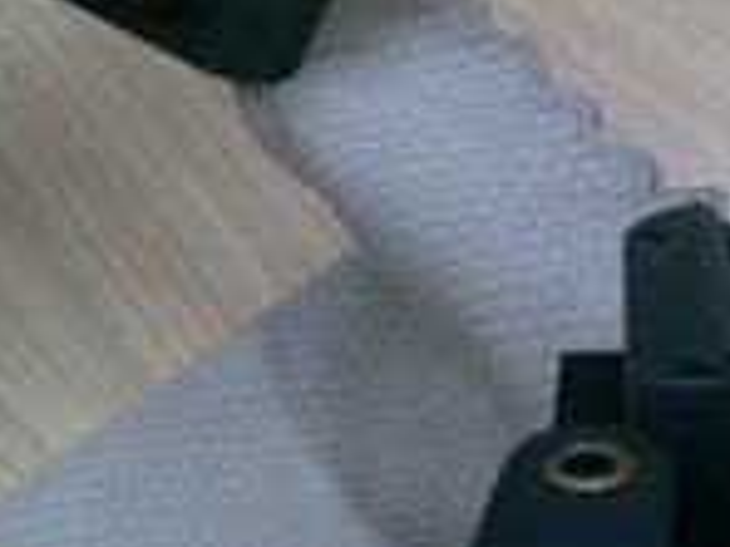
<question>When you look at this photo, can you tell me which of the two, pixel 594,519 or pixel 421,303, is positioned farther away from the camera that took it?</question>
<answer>pixel 421,303</answer>
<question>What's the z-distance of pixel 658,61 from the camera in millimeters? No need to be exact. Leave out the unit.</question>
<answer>228</answer>
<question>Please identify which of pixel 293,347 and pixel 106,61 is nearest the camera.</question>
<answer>pixel 293,347</answer>
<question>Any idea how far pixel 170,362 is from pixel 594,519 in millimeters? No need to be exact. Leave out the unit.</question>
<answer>163</answer>
